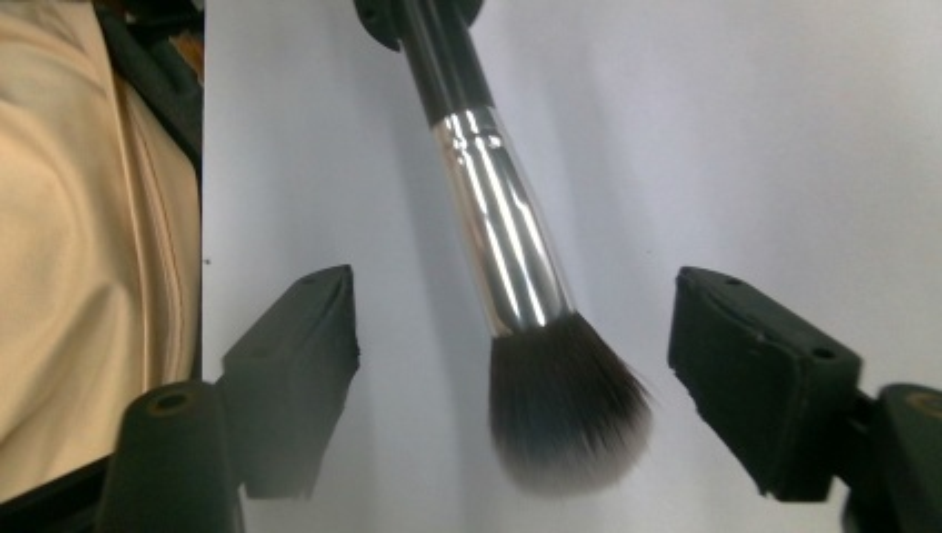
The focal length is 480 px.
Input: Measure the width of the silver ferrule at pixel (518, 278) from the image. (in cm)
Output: 1.7 centimetres.
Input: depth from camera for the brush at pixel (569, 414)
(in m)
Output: 0.103 metres.
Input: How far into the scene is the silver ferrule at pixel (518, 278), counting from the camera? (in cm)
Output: 10.4 centimetres.
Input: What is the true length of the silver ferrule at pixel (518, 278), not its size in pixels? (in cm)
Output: 5.0 centimetres.
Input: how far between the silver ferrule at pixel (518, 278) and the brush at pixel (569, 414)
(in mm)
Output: 31 millimetres.
